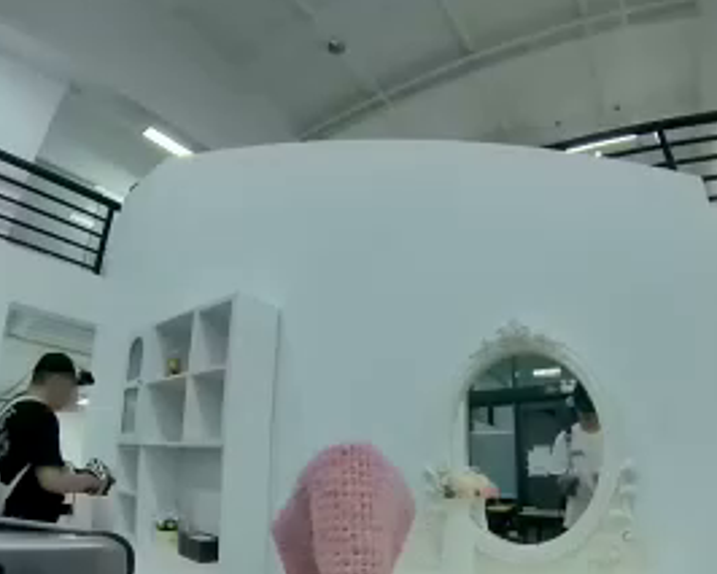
Of point <227, 462> and point <349, 249>, which one is farther from the camera?
=> point <349, 249>
Please tell me the depth of point <219, 394> as seen from the camera. (in feet) Number only.
=> 5.3
I'd like the distance from the camera to point <125, 416>. (in feet) Number only.
=> 6.4
Checking: how far is point <103, 165> from my camera right now in feet? Number only.
=> 15.1
What's farther from the viewpoint: point <1, 297> or point <117, 103>?
=> point <117, 103>
